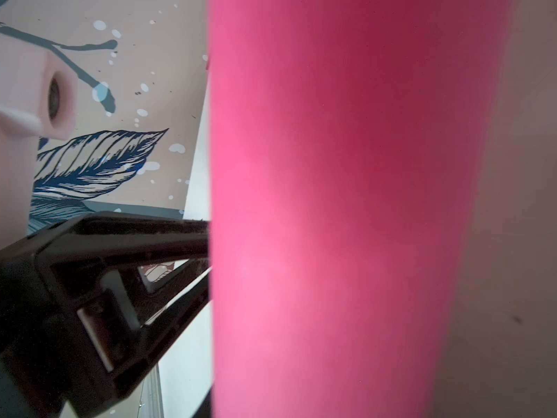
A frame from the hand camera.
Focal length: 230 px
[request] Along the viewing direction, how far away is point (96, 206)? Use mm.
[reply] 412 mm
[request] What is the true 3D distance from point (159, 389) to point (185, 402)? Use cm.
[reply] 27.9 cm
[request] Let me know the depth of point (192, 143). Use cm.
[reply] 46.0 cm
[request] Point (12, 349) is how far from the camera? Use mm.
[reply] 76 mm
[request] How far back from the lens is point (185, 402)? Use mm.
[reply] 292 mm
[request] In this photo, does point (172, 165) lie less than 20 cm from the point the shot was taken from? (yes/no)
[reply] No
